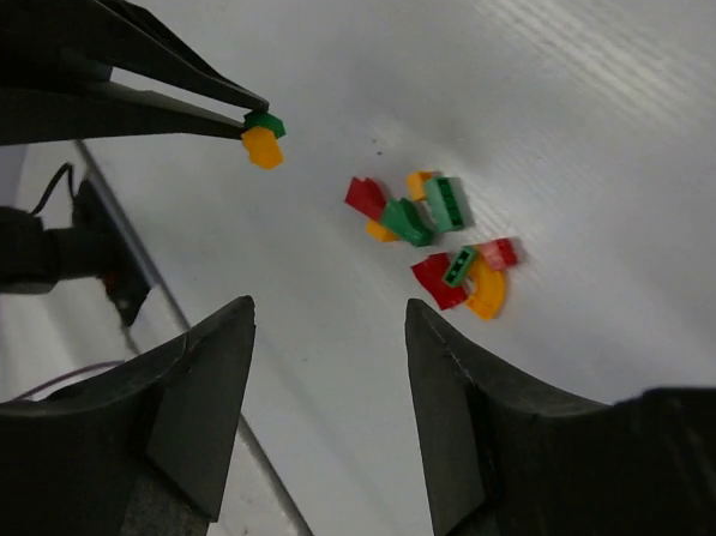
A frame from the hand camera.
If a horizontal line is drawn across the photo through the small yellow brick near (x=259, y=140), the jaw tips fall below it.
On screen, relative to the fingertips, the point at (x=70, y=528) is lower.
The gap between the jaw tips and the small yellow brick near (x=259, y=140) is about 10.7 cm.
